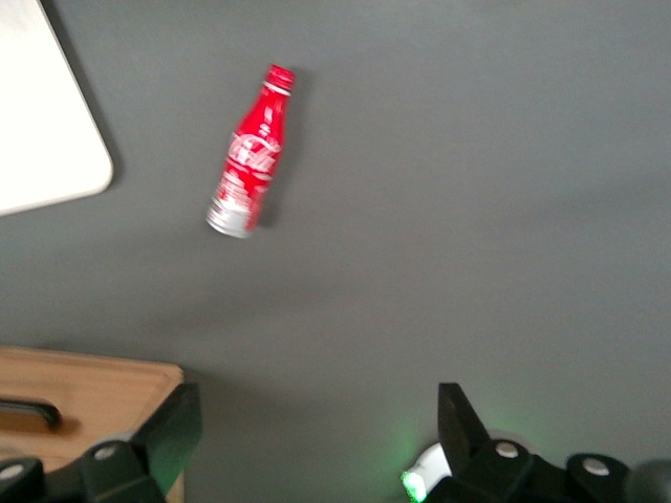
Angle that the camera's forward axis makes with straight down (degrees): 23
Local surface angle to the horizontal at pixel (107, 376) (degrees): 87
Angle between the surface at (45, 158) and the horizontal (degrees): 3
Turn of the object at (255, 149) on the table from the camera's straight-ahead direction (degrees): 26
